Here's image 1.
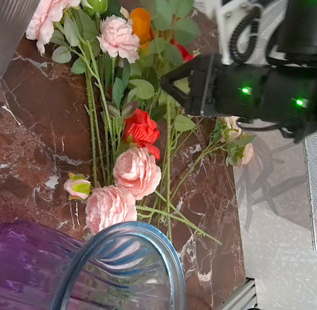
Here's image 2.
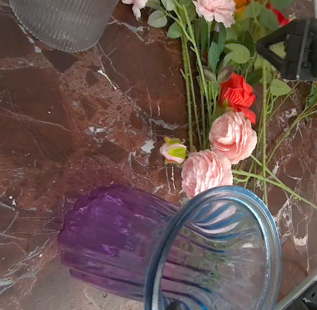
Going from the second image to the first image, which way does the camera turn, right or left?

right

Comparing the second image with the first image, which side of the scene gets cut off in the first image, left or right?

left

